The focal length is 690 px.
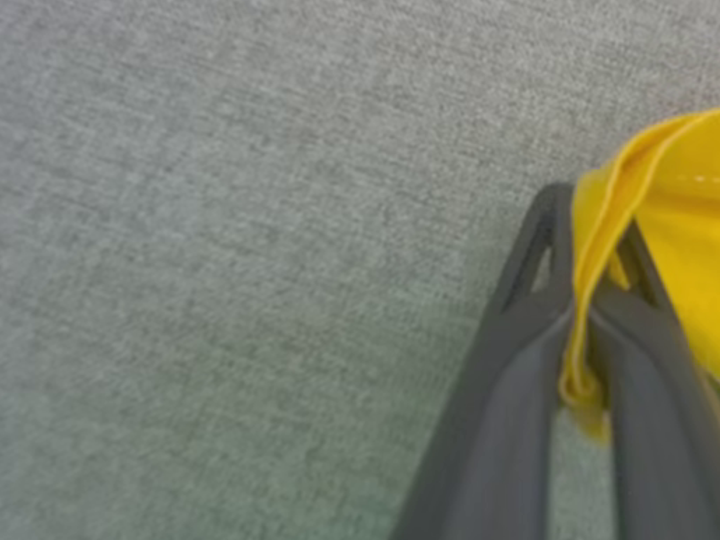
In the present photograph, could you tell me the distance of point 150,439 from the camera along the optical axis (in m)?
0.117

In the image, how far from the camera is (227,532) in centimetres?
11.5

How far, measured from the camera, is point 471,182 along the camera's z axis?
0.114 meters

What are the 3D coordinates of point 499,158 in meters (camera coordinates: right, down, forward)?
(0.023, -0.019, 0.114)

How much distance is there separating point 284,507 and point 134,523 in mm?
21

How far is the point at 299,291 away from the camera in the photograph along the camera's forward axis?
0.116 m

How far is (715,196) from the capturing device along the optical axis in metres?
0.102

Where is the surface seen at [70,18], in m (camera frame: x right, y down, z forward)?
(-0.049, -0.043, 0.127)

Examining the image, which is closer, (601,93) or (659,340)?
(659,340)

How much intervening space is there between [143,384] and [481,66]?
0.241ft

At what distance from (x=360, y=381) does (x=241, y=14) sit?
0.217 ft

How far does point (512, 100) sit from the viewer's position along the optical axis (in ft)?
0.377

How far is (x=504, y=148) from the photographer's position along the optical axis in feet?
0.374

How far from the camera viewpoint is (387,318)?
114mm

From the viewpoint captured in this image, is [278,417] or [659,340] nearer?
[659,340]

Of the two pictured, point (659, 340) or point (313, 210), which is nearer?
point (659, 340)

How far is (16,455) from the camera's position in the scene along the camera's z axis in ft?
0.394

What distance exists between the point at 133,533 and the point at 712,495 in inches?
3.45

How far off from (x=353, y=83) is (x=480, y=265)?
38 millimetres

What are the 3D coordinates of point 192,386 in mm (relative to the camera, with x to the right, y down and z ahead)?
(-24, 17, 117)
